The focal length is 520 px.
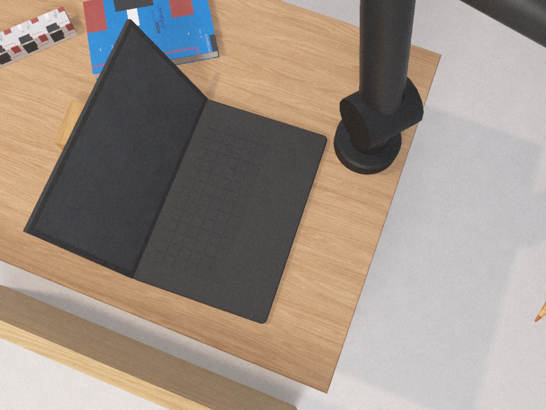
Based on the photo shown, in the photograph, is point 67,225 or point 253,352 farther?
point 253,352

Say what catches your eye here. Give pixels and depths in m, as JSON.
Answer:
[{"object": "laptop", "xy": [178, 185], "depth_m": 0.877}]

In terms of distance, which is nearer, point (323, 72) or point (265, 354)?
point (265, 354)

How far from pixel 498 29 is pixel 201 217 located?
1394mm

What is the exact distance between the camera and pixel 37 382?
1428mm

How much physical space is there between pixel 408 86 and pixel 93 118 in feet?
1.47

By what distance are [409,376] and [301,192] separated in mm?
818

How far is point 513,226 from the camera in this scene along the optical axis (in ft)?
5.14

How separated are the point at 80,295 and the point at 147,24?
85.9cm

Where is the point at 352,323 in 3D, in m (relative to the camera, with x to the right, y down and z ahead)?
(0.225, 0.334, 1.481)

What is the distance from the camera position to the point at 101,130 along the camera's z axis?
74.2 cm

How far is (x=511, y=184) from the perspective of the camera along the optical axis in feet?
5.26

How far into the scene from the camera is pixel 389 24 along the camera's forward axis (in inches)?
24.14

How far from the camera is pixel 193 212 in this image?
2.830ft

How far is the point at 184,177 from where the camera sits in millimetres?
881

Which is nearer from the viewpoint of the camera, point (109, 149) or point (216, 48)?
point (109, 149)

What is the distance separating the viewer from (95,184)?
0.75m

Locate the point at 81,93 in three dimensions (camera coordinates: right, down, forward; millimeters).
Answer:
(-342, -198, 937)
